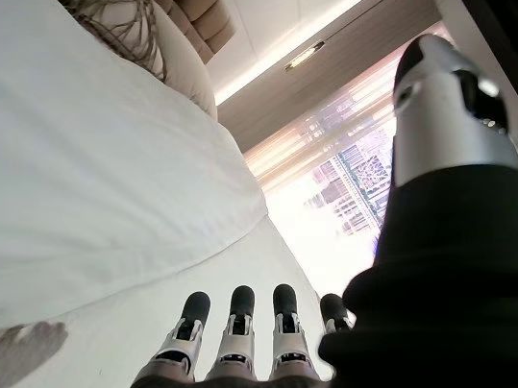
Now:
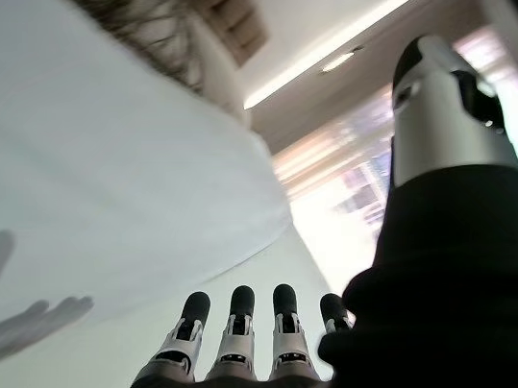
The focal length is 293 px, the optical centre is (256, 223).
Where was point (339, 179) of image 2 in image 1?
[309, 174]
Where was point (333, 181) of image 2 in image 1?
[303, 177]
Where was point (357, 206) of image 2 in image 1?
[328, 200]
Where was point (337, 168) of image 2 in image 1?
[307, 163]
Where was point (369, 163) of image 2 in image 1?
[336, 158]
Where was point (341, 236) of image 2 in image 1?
[315, 230]
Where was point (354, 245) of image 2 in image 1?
[327, 237]
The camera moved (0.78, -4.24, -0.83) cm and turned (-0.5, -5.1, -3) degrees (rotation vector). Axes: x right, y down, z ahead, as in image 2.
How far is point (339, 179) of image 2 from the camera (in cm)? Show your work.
In image 1: (309, 174)
Lens distortion: small
With the camera's turn undone = (309, 174) rotated by (0.5, 5.1, 3) degrees = (339, 174)
Disparity in y = 174 - 179 = -5 px, too small to triangulate
Estimated depth ~ 228.8 cm
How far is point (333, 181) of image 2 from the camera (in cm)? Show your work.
In image 1: (303, 177)
Lens distortion: small
With the camera's turn undone = (303, 177) rotated by (0.5, 5.1, 3) degrees = (333, 177)
Disparity in y = 177 - 181 = -4 px, too small to triangulate
Estimated depth ~ 230.2 cm
